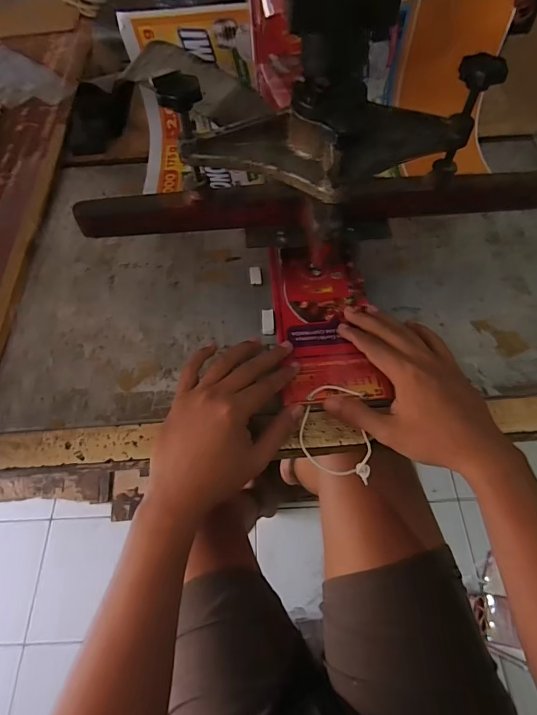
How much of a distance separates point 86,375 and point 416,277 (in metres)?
0.374

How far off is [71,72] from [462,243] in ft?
2.337

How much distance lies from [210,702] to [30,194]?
66.5 cm

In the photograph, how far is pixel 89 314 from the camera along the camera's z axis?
444 mm

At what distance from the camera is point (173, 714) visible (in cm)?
44.9

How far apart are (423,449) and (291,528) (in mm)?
920

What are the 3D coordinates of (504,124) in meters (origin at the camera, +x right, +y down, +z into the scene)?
(0.352, -0.349, 0.597)

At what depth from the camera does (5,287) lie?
46.2 cm

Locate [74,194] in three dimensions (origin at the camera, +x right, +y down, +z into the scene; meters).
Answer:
(-0.265, -0.224, 0.547)

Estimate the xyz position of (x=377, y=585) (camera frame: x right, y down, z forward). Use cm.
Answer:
(11.6, 24.3, 42.5)

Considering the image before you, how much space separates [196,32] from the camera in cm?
51.1

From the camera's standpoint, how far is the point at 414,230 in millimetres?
486

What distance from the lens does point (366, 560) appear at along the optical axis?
44.2 cm

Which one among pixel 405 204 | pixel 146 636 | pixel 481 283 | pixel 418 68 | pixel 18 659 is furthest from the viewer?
pixel 18 659

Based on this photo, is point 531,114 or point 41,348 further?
point 531,114

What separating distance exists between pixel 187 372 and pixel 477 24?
538 mm

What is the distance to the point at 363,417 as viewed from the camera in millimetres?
359

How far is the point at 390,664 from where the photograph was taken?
0.400 metres

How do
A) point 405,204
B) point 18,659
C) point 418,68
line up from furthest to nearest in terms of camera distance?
point 18,659
point 418,68
point 405,204

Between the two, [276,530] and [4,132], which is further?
[276,530]

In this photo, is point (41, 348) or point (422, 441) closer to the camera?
point (422, 441)

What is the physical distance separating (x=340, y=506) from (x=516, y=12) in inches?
24.42

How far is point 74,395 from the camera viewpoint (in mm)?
395
